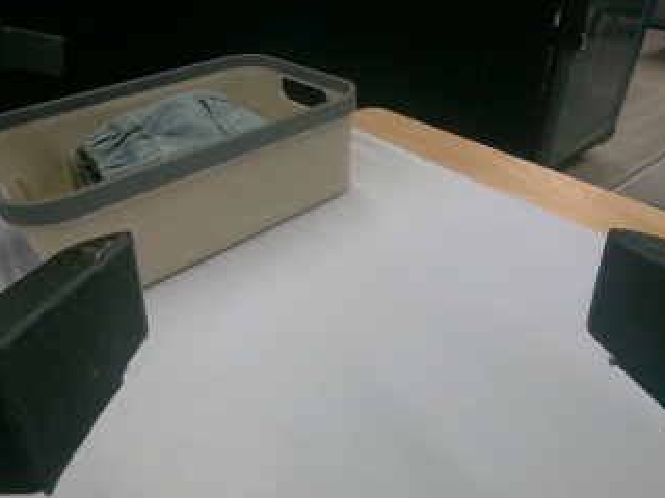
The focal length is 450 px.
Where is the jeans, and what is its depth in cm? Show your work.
Position in the image: (158, 129)
Edge pixels: (73, 160), (235, 105)
Apparent size = √((235 − 73)² + (160 − 105)²) = 171 px
True size ≈ 14.6 cm
Distance = focal length × true size ÷ apparent size = 450 × 14.6 ÷ 171 = 38.4 cm
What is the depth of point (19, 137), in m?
0.377
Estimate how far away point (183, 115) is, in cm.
37.8
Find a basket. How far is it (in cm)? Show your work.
Position in the image: (206, 196)
Edge pixels: (3, 217), (350, 129)
Apparent size = √((350 − 3)² + (217 − 129)²) = 358 px
True size ≈ 24.2 cm
Distance = focal length × true size ÷ apparent size = 450 × 24.2 ÷ 358 = 30.4 cm
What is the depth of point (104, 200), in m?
0.262
